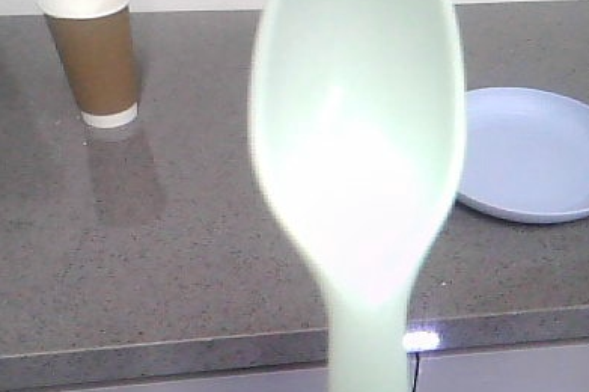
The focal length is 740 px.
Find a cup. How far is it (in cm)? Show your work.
Pixel: (86, 9)
Edges: (63, 64), (130, 38)
Size in the image = √((130 - 63)² + (64 - 38)²) = 72 px
True size ≈ 7.2 cm
Depth = focal length × true size / size in the image = 740 × 7.2 / 72 = 74.0 cm
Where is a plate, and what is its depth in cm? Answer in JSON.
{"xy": [549, 159], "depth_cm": 78.7}
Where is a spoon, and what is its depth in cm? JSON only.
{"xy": [357, 125], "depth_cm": 15.4}
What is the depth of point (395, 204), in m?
0.143
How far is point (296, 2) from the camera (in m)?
0.146
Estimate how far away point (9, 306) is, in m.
0.615
